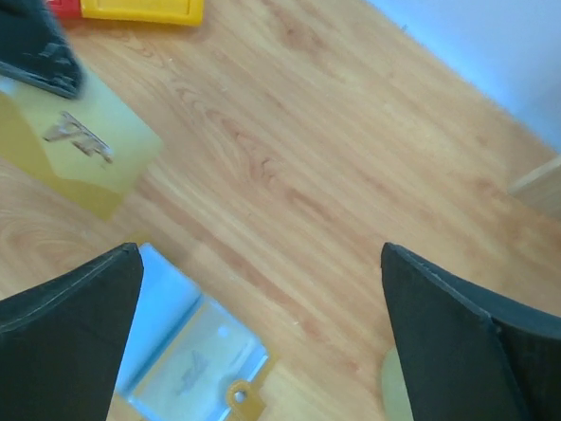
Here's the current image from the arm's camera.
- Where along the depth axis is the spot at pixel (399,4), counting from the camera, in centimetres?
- 59.7 centimetres
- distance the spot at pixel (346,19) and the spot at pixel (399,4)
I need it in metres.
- 0.101 metres
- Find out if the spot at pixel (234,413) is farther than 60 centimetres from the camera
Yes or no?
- no
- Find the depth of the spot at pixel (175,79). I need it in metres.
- 0.420 metres
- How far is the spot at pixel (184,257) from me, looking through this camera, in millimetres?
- 346 millimetres
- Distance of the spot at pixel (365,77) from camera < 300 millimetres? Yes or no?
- no
